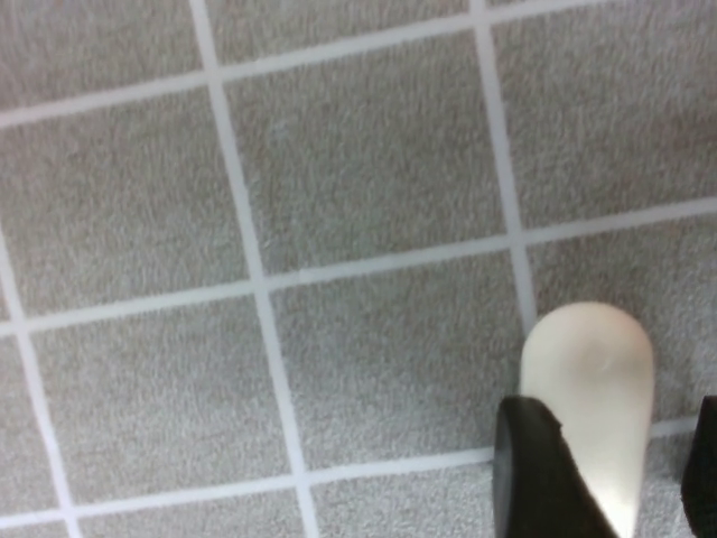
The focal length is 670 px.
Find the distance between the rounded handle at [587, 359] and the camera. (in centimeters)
12.6 centimeters
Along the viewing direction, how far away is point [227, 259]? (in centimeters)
13.5 centimeters
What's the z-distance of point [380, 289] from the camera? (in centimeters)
13.3 centimeters
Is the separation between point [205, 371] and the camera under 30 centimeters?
yes
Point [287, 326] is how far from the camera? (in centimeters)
13.5 centimeters
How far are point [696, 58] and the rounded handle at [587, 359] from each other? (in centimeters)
5.8 centimeters
